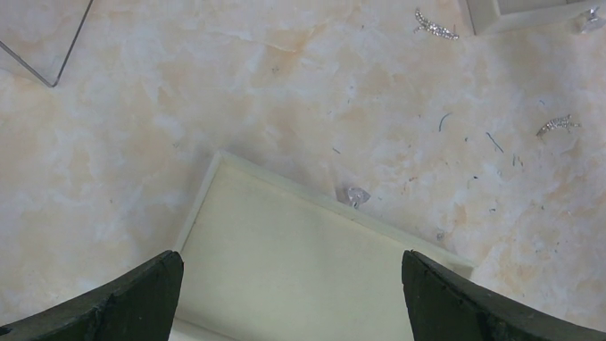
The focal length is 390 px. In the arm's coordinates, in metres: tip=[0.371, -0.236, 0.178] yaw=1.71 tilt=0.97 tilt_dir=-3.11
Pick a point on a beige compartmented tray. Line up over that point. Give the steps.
Beige compartmented tray: at (293, 298)
Going straight down, the gripper lands at: (257, 253)
Offset right in the image: about 0.029 m
Offset up in the image: about -0.036 m
Image right, in the arm's axes = (cos(yaw), sin(yaw)) = (cos(1.71), sin(1.71)) = (-0.139, 0.990)
Image up, in the arm's axes = (-sin(yaw), cos(yaw)) = (-0.990, -0.139)
Move = offset right * image right + offset up * image up = 0.029 * (-0.139, 0.990) + (-0.036) * (-0.990, -0.139) = (0.032, 0.034) m
Target = tip + move = (0.371, -0.236) + (0.032, 0.034) = (0.403, -0.202) m
Distance to move = sqrt(0.032^2 + 0.034^2) = 0.047 m
Lined up already (within 0.02 m)? 0.047 >= 0.02, so no
